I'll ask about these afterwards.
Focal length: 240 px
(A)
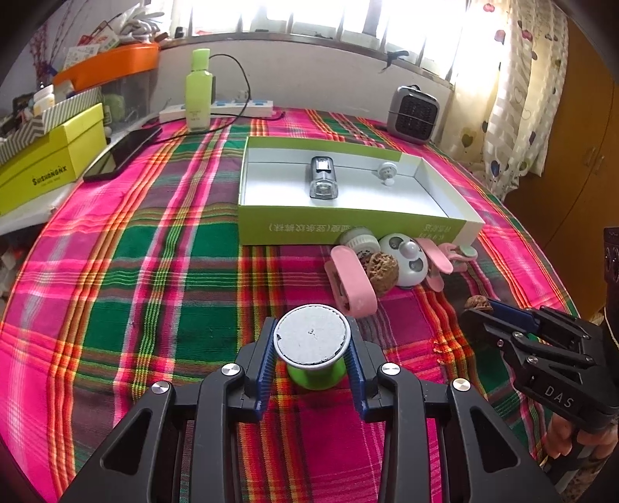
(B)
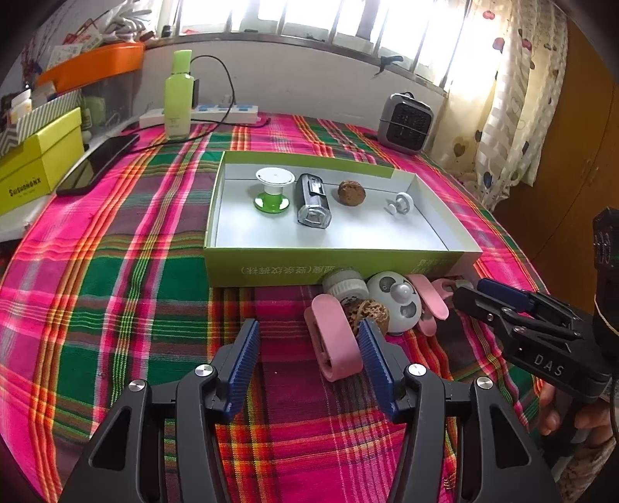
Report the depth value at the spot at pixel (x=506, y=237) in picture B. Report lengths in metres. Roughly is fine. 0.33 meters
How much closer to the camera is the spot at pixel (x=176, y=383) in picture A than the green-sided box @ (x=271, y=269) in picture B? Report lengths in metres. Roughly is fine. 0.04 meters
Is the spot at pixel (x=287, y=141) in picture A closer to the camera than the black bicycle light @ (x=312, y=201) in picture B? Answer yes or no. no
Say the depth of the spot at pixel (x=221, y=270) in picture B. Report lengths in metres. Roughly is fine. 0.14 meters
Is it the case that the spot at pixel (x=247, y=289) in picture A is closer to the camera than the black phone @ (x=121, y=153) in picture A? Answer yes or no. yes
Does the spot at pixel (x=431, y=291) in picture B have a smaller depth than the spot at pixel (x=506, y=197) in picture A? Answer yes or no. yes
